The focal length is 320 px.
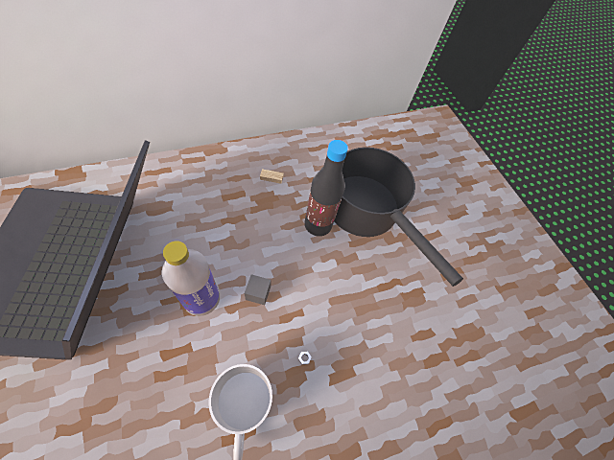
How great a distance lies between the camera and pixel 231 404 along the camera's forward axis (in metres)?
0.509

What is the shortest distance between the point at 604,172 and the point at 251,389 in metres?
2.506

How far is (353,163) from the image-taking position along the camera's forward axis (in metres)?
0.725

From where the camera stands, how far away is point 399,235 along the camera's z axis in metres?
0.703

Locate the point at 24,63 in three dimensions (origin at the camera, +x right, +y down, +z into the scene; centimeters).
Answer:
(-56.7, -33.4, 65.1)

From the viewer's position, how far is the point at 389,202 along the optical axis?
0.740m

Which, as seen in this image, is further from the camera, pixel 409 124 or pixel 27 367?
pixel 409 124

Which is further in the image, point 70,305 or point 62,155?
point 62,155

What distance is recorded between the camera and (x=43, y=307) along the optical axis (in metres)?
0.545

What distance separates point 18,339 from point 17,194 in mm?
313

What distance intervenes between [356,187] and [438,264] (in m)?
0.281

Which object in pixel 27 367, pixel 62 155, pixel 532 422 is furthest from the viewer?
pixel 62 155

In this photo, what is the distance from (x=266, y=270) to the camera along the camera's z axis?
0.631m

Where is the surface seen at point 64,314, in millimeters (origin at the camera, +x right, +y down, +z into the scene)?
(-405, 142, 542)

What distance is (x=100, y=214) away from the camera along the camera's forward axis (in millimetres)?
641

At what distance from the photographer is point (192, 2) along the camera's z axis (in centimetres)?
65.6

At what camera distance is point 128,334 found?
21.58 inches

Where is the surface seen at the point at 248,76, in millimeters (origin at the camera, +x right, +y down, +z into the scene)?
(-149, -397, 836)

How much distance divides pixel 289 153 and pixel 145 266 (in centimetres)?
40.6

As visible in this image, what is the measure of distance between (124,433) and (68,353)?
14.7 centimetres

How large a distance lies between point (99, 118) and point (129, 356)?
0.596 m

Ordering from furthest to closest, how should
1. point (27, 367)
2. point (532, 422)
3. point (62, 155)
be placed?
point (62, 155) → point (532, 422) → point (27, 367)
